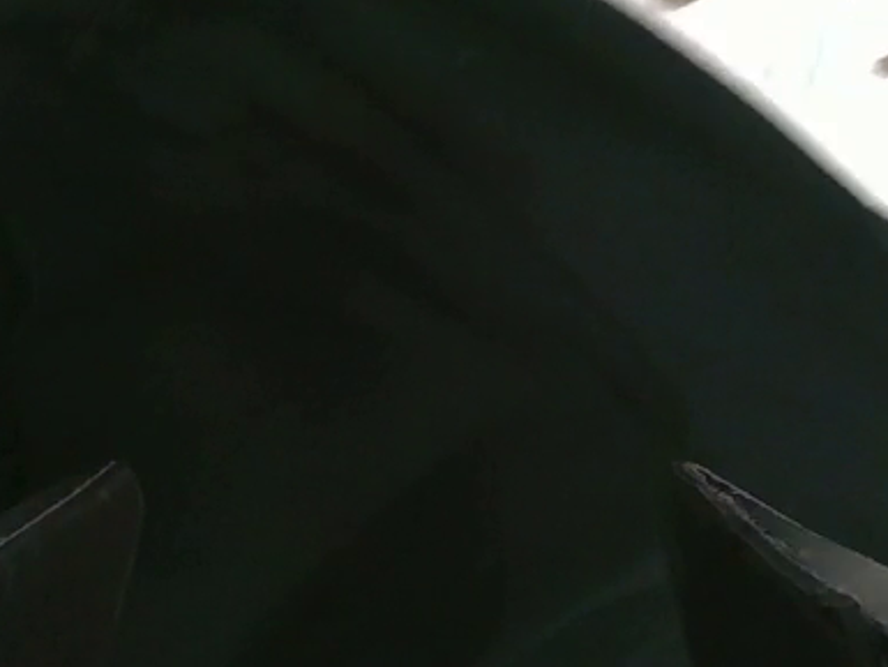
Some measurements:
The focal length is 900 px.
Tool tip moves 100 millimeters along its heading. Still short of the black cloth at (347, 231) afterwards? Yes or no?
no
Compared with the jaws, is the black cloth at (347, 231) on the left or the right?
left
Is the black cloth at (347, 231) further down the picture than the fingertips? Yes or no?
no
